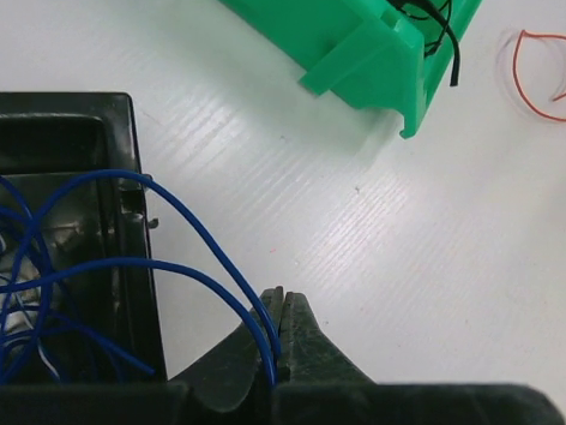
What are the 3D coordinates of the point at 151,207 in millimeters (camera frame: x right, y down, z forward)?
(-62, -2, 226)

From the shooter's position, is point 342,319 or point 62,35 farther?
point 342,319

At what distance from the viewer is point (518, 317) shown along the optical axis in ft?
0.999

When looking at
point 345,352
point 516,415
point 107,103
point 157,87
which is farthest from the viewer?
point 345,352

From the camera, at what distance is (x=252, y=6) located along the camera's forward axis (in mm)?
240

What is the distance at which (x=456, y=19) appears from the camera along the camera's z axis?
0.251 m

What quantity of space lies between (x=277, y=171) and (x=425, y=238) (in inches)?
4.00

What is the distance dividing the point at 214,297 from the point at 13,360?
8.9 centimetres

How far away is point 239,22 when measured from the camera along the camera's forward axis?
0.830ft

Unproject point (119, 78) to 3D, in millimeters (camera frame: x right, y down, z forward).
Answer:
(-77, -62, 229)

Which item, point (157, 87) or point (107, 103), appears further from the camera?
point (157, 87)

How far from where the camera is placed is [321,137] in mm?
264

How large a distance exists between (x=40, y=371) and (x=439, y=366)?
0.216 metres

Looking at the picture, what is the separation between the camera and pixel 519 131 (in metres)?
0.319

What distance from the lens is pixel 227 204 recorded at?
0.789ft

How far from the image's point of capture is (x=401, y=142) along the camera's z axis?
28.3 centimetres

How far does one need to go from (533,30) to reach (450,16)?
0.434 ft
